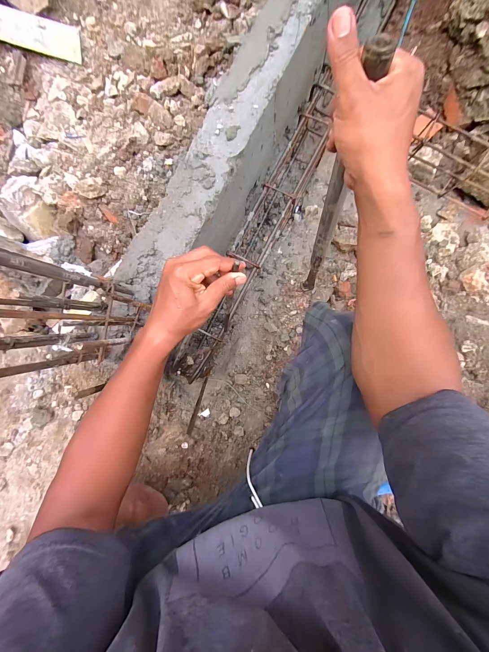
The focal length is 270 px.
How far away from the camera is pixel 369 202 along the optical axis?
0.837 feet

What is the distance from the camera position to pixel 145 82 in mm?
728

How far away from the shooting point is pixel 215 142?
55.8 cm

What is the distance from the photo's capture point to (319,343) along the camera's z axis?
14.30 inches

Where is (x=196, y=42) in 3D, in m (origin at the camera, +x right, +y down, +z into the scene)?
(-0.122, -0.720, 0.688)

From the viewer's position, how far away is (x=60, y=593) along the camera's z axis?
8.97 inches

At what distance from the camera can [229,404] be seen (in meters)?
0.755

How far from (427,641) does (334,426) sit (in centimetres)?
21.2

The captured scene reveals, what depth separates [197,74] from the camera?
700 millimetres

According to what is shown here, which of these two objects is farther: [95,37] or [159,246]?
[95,37]

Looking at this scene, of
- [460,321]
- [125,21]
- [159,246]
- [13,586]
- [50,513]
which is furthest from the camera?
[125,21]

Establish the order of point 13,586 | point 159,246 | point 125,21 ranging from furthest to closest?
1. point 125,21
2. point 159,246
3. point 13,586

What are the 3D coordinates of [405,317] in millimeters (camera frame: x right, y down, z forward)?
(155, -8, 261)

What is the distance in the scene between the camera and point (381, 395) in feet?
0.946

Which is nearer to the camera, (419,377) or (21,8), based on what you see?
(419,377)

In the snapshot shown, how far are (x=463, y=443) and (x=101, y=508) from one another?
36.6 centimetres

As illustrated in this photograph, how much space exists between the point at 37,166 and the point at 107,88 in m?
0.292

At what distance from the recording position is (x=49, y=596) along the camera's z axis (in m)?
0.225

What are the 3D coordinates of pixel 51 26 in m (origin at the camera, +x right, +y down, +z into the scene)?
(-0.506, -0.787, 0.711)

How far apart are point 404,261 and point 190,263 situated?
0.739ft

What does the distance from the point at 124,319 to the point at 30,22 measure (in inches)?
34.01

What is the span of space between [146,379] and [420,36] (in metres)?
1.249
